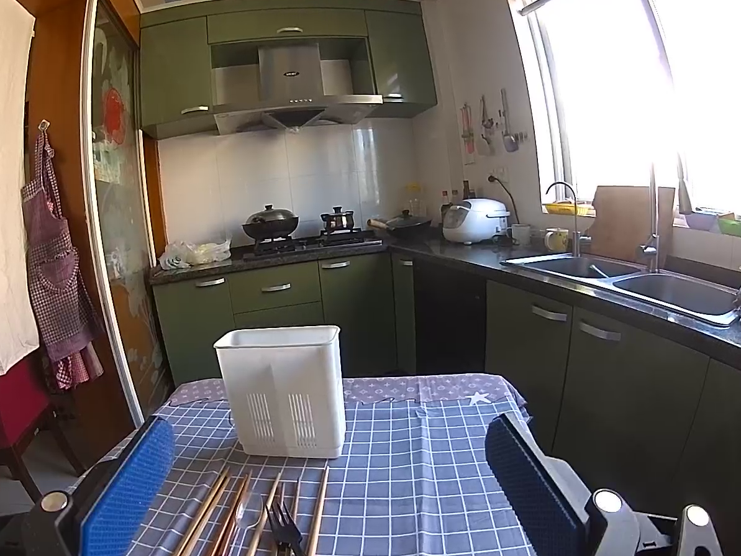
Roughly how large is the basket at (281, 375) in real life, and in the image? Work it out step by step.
Physical span ≈ 16.4 cm
Edge pixels: (276, 328), (284, 456)
Span in pixels = √((284 - 276)² + (456 - 328)²) = 128 px
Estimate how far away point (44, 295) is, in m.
1.140
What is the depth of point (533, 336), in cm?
96.8
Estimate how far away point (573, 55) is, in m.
1.124
